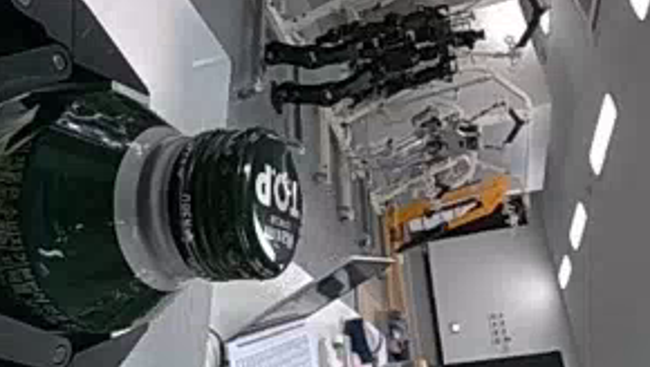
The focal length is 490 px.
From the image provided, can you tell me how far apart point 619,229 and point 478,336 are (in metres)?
5.056

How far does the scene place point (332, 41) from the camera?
297.8 cm

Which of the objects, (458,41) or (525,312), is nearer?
(458,41)

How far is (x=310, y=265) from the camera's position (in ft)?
11.416

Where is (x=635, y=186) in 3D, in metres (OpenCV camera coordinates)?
(3.082, 0.032, 4.636)

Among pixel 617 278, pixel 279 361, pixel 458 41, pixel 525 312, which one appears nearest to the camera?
pixel 279 361

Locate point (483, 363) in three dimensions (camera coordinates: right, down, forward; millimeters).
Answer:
(3221, 3678, 9556)

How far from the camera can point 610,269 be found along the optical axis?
19.856ft

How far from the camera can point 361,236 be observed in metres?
4.941

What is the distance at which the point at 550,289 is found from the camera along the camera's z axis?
368.81 inches

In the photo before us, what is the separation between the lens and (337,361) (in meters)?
1.184

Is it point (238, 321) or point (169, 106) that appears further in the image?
point (238, 321)

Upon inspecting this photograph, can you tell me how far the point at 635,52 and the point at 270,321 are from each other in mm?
4523

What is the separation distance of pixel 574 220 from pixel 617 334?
1.841 metres

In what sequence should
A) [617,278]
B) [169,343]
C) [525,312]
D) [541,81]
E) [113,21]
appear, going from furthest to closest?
[525,312]
[541,81]
[617,278]
[113,21]
[169,343]

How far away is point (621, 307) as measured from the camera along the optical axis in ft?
19.013

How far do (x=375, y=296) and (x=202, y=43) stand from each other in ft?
16.077

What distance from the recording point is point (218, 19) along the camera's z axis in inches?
113.51

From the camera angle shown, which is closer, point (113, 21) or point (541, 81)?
point (113, 21)

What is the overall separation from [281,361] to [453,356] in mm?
9820

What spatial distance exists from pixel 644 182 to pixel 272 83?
358.6 centimetres

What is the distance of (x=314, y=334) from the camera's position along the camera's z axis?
1.121m

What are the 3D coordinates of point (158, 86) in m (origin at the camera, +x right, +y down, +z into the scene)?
(-0.152, -0.089, 0.458)
